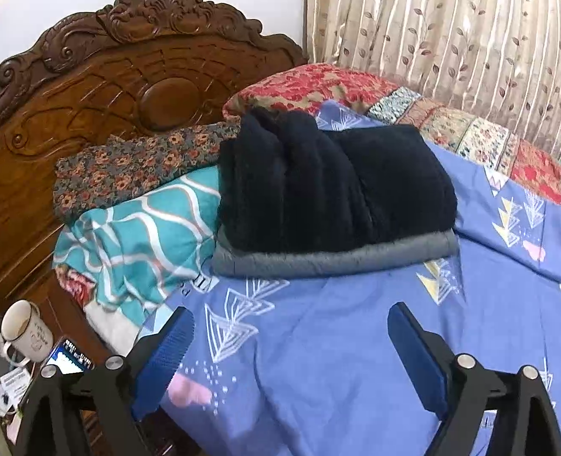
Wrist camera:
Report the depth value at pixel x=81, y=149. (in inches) It's about 18.9 in away.
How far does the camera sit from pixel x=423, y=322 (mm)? 360 mm.
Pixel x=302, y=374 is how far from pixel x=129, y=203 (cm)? approx 41.2 cm
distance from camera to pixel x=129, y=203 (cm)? About 43.0 cm.
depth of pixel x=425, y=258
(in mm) Maybe 452 mm.
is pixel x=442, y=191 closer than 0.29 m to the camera No
